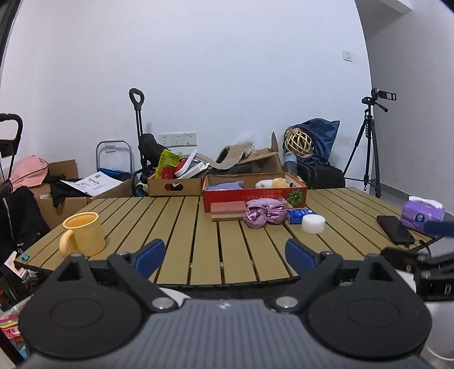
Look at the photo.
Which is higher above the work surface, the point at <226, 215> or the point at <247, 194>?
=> point at <247, 194>
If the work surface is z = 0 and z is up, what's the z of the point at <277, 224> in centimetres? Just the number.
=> 0.0
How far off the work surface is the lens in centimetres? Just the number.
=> 24.6
